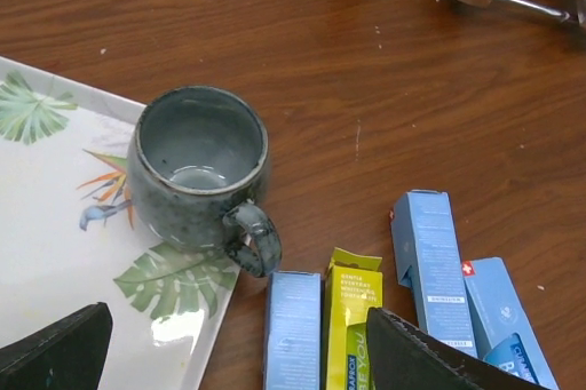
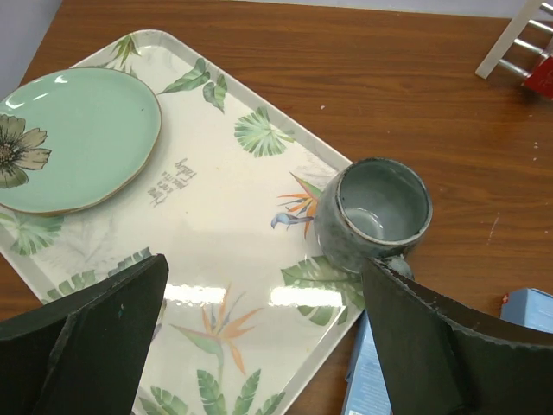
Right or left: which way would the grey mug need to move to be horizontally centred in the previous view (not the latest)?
Right
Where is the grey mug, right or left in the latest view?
Right
